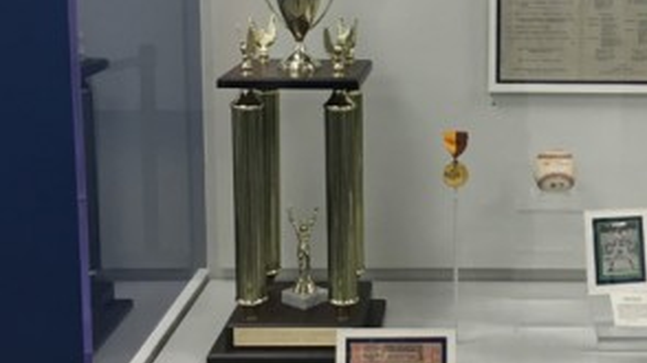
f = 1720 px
length (the small gold medal on stand at x=456, y=183) - 29 cm
camera depth of the small gold medal on stand at x=456, y=183 - 275 cm
